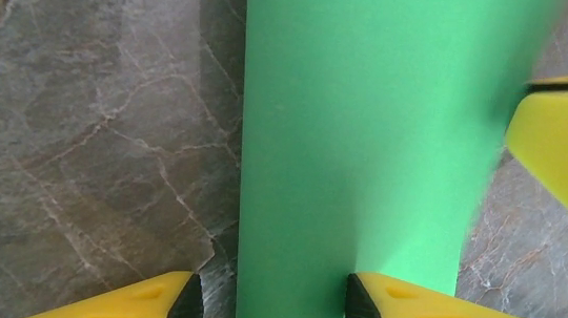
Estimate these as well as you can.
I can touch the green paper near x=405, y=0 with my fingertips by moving three centimetres to the right, six centimetres up and two centimetres forward.
